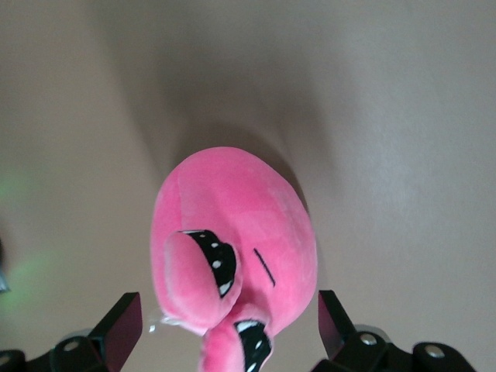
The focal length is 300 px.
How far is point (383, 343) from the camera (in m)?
0.101
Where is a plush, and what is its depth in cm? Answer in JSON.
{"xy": [235, 252], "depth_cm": 20.2}
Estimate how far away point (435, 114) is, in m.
0.278
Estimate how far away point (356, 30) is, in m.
0.279
